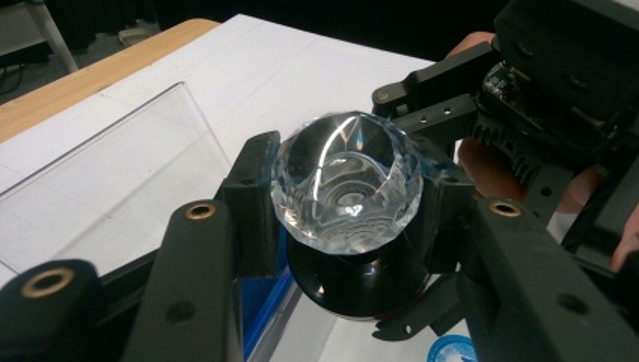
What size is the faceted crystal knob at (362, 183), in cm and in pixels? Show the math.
Real size ~ 4.0 cm
Endpoints: (272, 183), (421, 183)
Size in pixels = 421 - 272 = 149 px
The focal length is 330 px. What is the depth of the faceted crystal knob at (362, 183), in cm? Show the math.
Distance = focal length * real size / size in pixels = 330 * 4.0 / 149 = 8.9 cm
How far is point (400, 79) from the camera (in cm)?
42.8
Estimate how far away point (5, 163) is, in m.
0.28
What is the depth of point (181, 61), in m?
0.42
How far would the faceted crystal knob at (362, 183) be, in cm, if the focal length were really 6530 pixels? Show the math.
Distance = focal length * real size / size in pixels = 6530 * 4.0 / 149 = 175.3 cm
